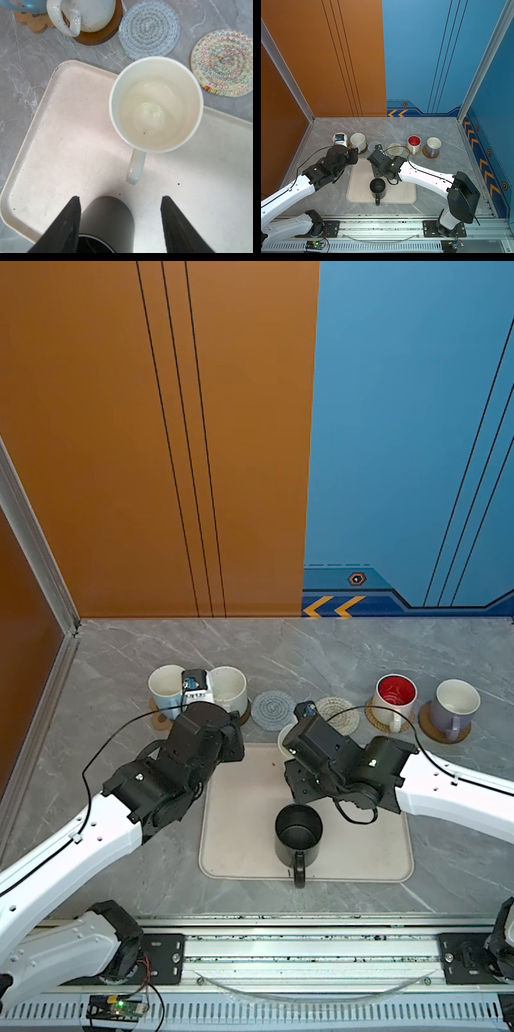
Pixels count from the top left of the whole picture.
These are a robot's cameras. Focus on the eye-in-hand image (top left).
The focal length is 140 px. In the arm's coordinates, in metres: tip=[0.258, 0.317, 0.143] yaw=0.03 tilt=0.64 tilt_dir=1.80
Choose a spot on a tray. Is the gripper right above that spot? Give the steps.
Tray: at (48, 175)
Going straight down, the gripper lands at: (128, 185)
Offset right in the picture ≈ -0.140 m
Offset up in the picture ≈ -0.008 m (measured parallel to the ground, though from here the point appears above the landing spot)
Picture right, in the arm's axes = (cos(yaw), sin(yaw)) = (cos(0.03), sin(0.03)) = (1.000, 0.030)
Picture up, in the arm's axes = (-sin(yaw), cos(yaw)) = (-0.030, 1.000)
Move = offset right × picture right + offset up × picture up = -0.140 × (1.000, 0.030) + (-0.008) × (-0.030, 1.000) = (-0.140, -0.012) m
Target = tip + move = (0.258, 0.317) + (-0.140, -0.012) = (0.118, 0.305) m
Distance to move = √((-0.140)² + (-0.012)²) = 0.141 m
Lined up (within 0.02 m)? 0.141 ≥ 0.02, so no
